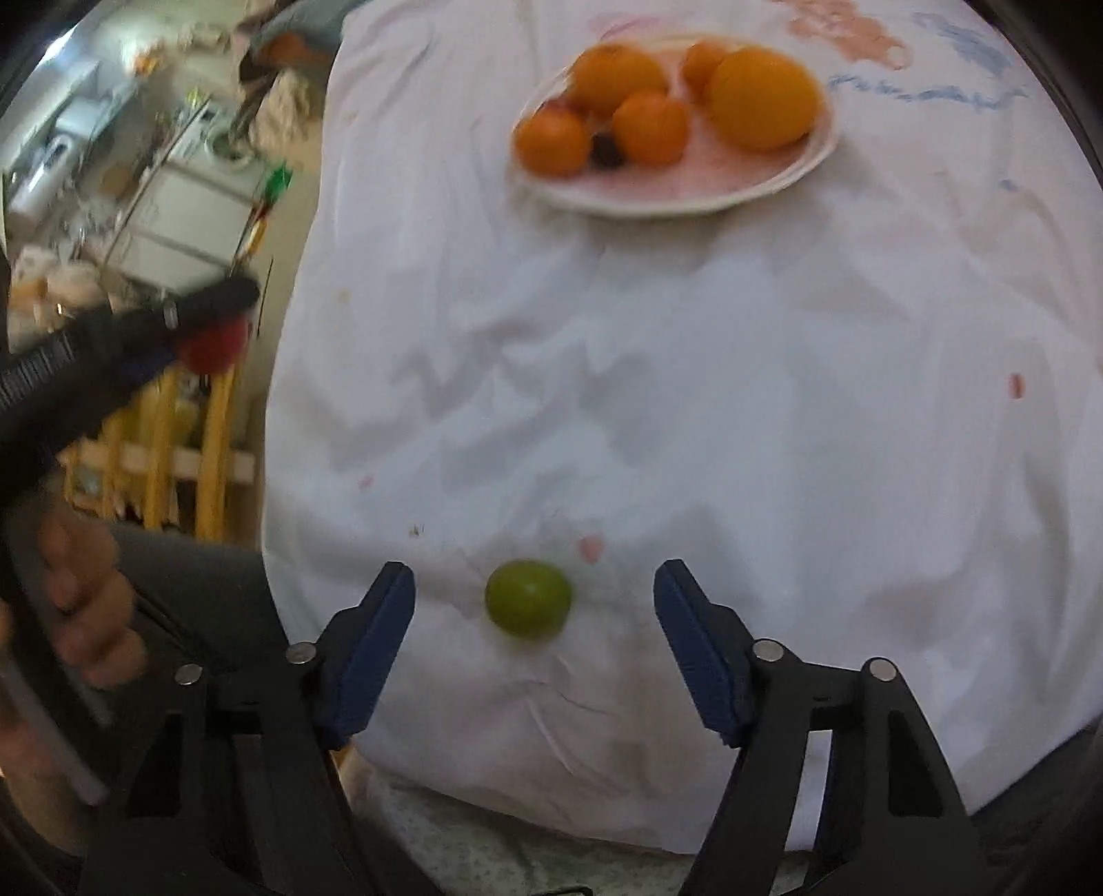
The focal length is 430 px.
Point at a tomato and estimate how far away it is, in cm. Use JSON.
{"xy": [214, 344], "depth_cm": 11.7}
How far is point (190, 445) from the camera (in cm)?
133.4
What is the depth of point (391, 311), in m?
0.232
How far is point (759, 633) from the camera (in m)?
0.113
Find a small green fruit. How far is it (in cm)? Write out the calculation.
Pixel: (528, 600)
Endpoints: (485, 588), (569, 611)
Span in pixels = √((569 - 485)² + (611 - 588)²) = 87 px
True span ≈ 3.2 cm
Depth = focal length · true span / span in pixels = 430 · 3.2 / 87 = 15.8 cm
